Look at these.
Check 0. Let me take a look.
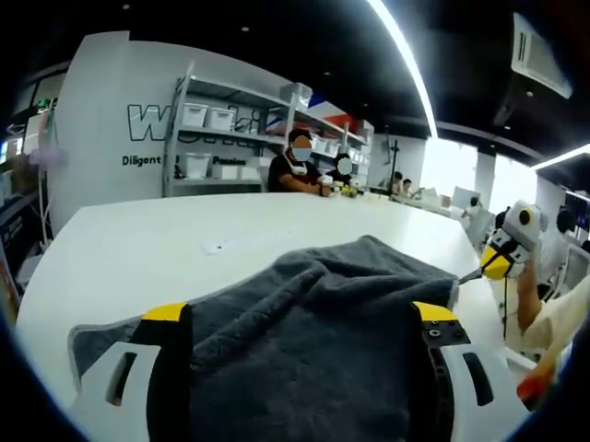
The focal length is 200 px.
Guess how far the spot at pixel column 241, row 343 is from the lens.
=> 0.16 m
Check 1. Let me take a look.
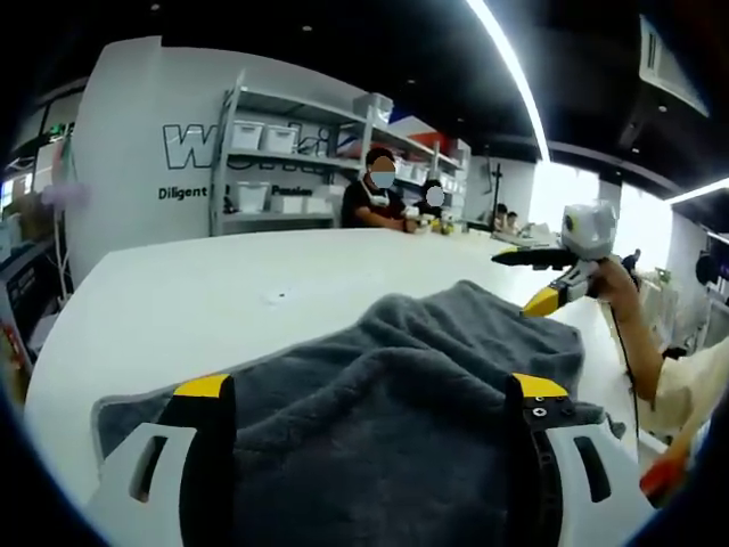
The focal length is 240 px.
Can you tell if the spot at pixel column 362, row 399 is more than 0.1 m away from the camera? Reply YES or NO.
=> YES
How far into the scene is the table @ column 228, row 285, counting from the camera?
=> 0.41 m
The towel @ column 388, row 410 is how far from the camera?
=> 0.19 m
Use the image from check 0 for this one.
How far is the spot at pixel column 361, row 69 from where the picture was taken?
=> 2.51 m
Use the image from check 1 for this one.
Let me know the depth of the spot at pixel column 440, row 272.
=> 0.66 m
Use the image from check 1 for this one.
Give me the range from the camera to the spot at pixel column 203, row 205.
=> 1.97 m
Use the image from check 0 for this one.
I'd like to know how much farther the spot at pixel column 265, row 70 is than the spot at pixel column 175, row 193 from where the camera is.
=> 0.40 m
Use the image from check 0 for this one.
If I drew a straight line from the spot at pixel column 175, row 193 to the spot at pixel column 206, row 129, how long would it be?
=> 0.99 m
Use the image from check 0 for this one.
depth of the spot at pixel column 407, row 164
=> 5.50 m
